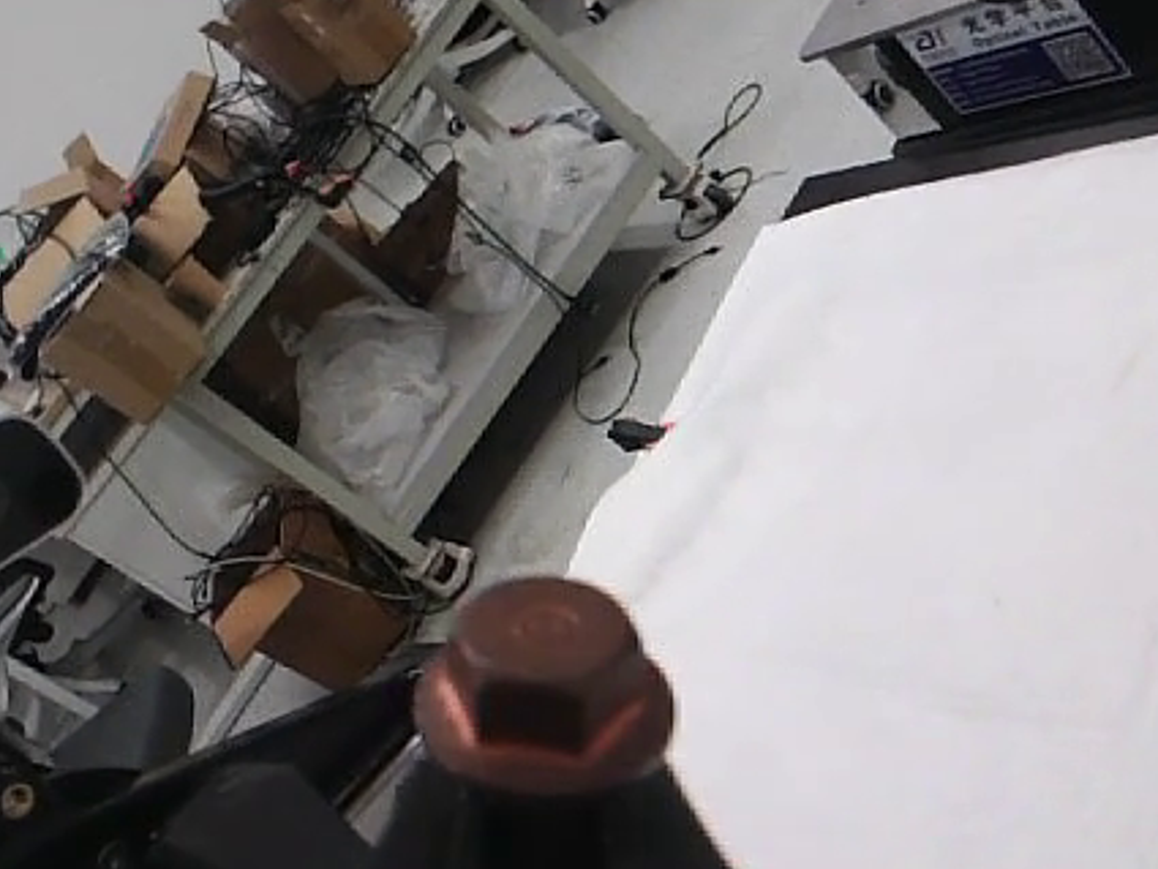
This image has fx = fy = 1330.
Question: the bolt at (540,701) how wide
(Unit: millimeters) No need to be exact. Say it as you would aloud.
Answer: Nineteen millimetres.

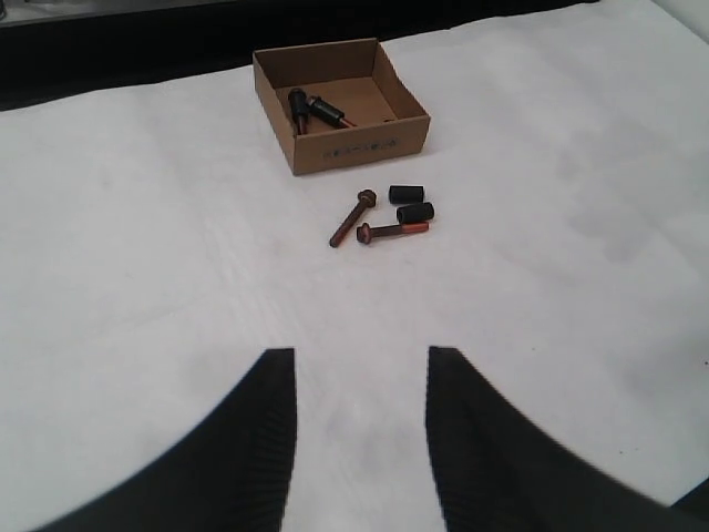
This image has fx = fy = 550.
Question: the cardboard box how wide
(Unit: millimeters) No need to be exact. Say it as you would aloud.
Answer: One hundred fifty-three millimetres.

